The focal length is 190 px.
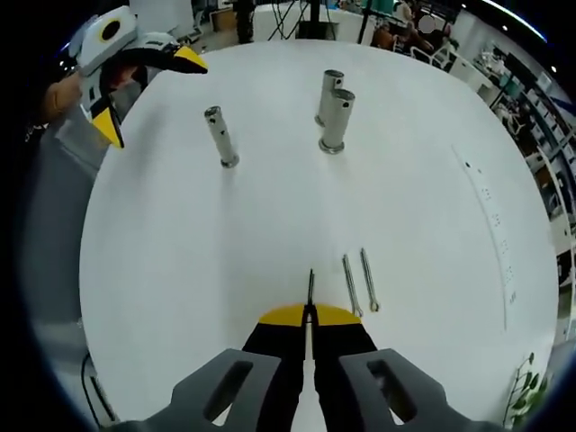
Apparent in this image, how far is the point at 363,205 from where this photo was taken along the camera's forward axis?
0.164 meters

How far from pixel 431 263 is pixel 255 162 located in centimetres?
19.6

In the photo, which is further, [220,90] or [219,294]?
[220,90]

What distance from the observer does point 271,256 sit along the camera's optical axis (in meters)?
0.144

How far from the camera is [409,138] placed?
0.678 ft

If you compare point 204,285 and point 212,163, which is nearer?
point 204,285

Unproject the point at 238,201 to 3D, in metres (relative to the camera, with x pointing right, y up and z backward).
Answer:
(-0.053, 0.016, -0.160)

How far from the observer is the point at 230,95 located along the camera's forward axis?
22.1cm

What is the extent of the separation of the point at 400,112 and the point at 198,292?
0.339 m

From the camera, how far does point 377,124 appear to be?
209 millimetres

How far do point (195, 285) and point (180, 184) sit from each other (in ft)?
0.335

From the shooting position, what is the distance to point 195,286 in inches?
5.14

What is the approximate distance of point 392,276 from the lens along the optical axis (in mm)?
142

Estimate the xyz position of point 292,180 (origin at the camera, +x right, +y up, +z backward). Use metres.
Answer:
(-0.007, 0.035, -0.170)

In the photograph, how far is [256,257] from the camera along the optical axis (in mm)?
143

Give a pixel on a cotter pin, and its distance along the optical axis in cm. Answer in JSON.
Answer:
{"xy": [310, 286], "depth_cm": 13.7}

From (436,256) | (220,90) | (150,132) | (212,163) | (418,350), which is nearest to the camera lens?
(418,350)

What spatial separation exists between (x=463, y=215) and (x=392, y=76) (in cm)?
32.7
